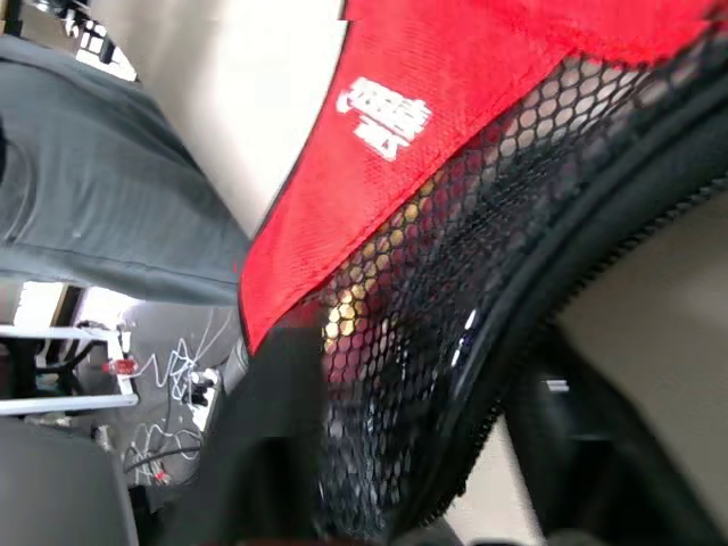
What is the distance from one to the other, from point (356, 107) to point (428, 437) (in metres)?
0.087

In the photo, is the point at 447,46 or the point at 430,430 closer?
the point at 430,430

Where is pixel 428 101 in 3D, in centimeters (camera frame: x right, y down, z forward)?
(1.7, -4.2, 11.1)

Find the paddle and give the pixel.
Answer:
[347, 324]

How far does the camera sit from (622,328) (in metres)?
0.089

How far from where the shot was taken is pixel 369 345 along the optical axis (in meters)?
0.099

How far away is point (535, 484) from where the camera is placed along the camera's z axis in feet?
0.217

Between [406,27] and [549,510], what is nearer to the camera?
[549,510]

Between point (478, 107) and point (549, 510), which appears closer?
point (549, 510)

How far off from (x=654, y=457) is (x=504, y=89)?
77 mm

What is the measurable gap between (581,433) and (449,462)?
2.2 cm

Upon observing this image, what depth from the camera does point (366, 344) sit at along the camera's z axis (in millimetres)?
100

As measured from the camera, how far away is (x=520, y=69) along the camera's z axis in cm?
10.0

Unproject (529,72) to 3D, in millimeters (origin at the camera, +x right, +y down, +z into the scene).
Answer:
(36, -43, 94)

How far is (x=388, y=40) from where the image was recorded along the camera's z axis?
12.3 centimetres

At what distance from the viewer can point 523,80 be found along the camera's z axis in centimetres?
9.3

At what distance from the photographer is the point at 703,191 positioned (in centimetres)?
6.8
